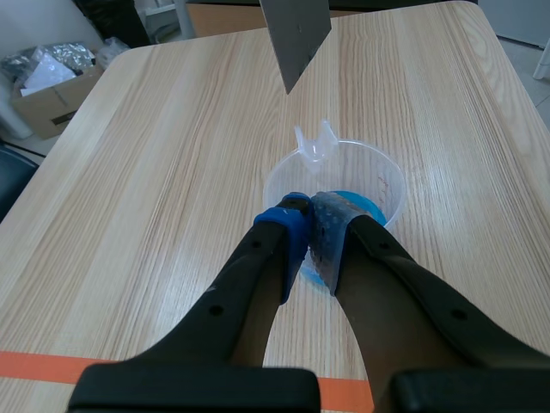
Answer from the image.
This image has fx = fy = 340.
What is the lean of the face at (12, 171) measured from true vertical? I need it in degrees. 28
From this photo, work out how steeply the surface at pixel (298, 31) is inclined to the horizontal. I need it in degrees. 64
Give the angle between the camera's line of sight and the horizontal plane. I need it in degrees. 51
